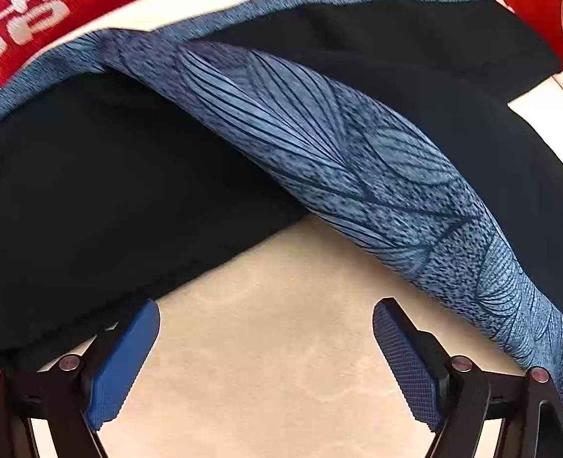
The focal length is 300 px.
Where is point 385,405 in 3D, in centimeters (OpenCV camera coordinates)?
(5.3, 8.8, 12.8)

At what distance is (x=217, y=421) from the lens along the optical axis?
12.0cm

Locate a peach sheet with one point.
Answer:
(272,364)

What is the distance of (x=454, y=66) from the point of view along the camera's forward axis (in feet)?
0.598

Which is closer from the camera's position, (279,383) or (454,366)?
(454,366)

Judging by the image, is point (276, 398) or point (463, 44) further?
point (463, 44)

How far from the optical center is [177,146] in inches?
5.67

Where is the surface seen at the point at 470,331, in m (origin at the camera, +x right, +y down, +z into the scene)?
(0.108, 0.059, 0.141)

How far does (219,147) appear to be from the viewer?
0.475 ft

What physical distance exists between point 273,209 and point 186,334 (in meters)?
0.072

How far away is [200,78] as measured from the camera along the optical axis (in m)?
0.112

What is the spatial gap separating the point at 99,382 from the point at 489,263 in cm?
15.1

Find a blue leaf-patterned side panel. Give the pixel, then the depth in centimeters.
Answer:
(360, 156), 11.1 centimeters

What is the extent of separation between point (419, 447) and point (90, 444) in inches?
6.35

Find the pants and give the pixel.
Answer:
(75, 196)

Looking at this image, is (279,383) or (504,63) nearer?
(279,383)

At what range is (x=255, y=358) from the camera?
12.9cm

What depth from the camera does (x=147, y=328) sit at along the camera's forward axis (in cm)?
9.7

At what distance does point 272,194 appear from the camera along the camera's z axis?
0.470 feet

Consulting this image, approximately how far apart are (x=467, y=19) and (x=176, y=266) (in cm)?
32.8
